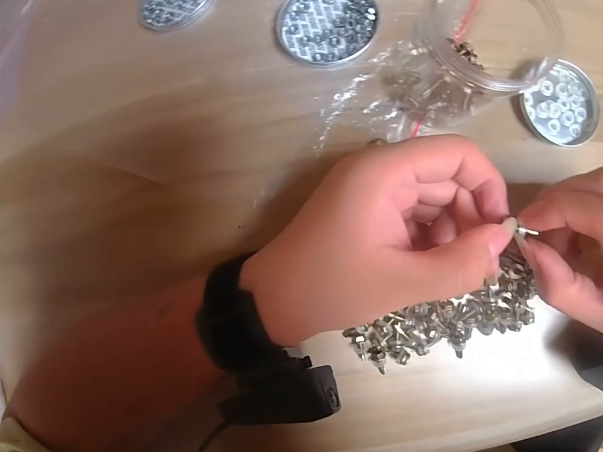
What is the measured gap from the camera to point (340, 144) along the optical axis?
0.23 meters

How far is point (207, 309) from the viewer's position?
0.612ft

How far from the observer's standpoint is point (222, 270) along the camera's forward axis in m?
0.20

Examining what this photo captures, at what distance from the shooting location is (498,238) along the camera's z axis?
152 millimetres

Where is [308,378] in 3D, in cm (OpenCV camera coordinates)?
(0.1, 8.3, 19.6)

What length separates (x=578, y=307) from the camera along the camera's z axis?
14.4 cm

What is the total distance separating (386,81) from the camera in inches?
8.82

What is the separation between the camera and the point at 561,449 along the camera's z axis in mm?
290

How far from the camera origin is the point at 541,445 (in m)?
0.30

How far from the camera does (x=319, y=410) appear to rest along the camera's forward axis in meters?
0.19
